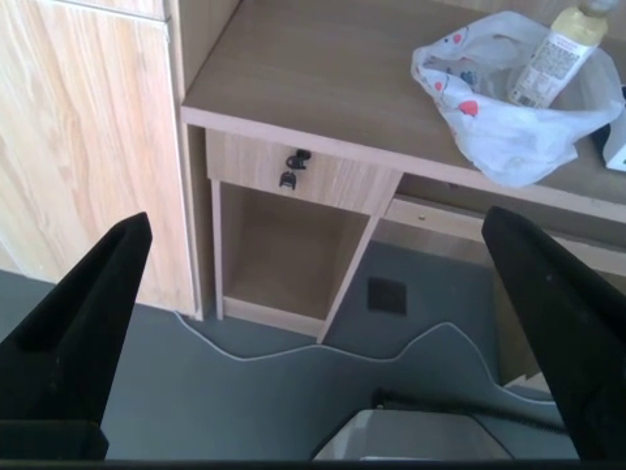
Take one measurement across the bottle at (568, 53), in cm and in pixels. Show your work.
Real span ≈ 6.0 cm
Endpoints: (545, 39), (583, 63)
Span in the image = √((583 − 545)² + (63 − 39)²) = 45 px
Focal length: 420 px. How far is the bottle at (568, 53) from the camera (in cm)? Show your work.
Depth = focal length × real span ÷ span in the image = 420 × 6.0 ÷ 45 = 56.0 cm
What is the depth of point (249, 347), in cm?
111.5
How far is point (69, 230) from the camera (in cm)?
87.1
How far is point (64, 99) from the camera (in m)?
0.605
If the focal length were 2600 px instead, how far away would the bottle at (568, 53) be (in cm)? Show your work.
Depth = focal length × real span ÷ span in the image = 2600 × 6.0 ÷ 45 = 346.7 cm
